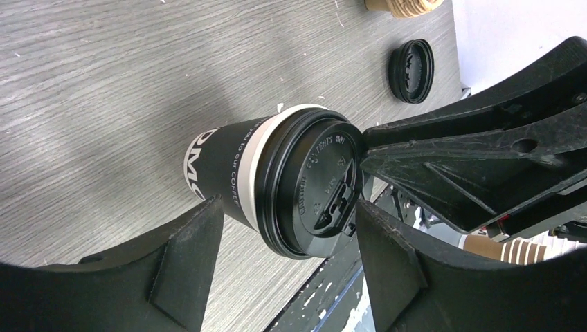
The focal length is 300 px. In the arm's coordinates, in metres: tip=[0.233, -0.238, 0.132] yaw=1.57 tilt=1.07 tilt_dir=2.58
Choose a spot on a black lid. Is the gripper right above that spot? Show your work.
Black lid: at (311, 179)
Spot straight below the gripper: (288, 203)
Error right in the picture ≈ 0.008 m
Error up in the picture ≈ 0.012 m
Picture right, in the arm's axes = (cos(yaw), sin(yaw)) = (cos(1.57), sin(1.57)) = (0.001, 1.000)
Picture up, in the arm's axes = (-sin(yaw), cos(yaw)) = (-1.000, 0.001)
Move = error right × picture right + error up × picture up = 0.008 × (0.001, 1.000) + 0.012 × (-1.000, 0.001) = (-0.012, 0.008) m
New position = tip + move = (0.233, -0.238) + (-0.012, 0.008) = (0.221, -0.230) m
Length of the move = √((-0.012)² + 0.008²) = 0.014 m
Lined up (within 0.02 m)? 0.014 < 0.02, so yes
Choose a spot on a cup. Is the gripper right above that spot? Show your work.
Cup: at (277, 160)
Spot straight below the gripper: (288, 203)
Error right in the picture ≈ -0.007 m
Error up in the picture ≈ 0.021 m
Picture right, in the arm's axes = (cos(yaw), sin(yaw)) = (cos(1.57), sin(1.57)) = (0.001, 1.000)
Picture up, in the arm's axes = (-sin(yaw), cos(yaw)) = (-1.000, 0.001)
Move = error right × picture right + error up × picture up = -0.007 × (0.001, 1.000) + 0.021 × (-1.000, 0.001) = (-0.021, -0.007) m
New position = tip + move = (0.233, -0.238) + (-0.021, -0.007) = (0.212, -0.245) m
Length of the move = √((-0.021)² + (-0.007)²) = 0.022 m
Lined up (within 0.02 m)? 0.022 ≥ 0.02, so no
